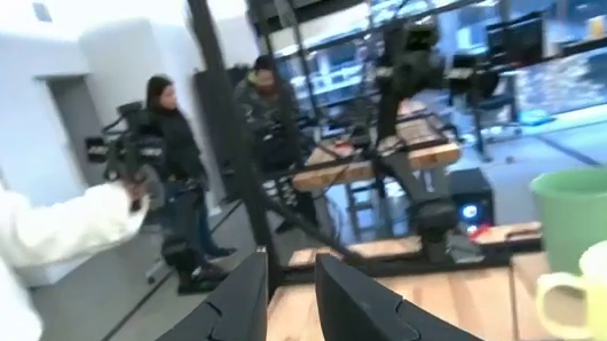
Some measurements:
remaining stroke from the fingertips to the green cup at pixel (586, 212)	227 mm.
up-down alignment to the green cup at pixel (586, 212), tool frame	Down 73 mm.
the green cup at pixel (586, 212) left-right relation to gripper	Right.
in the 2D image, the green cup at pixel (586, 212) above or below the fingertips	Above.
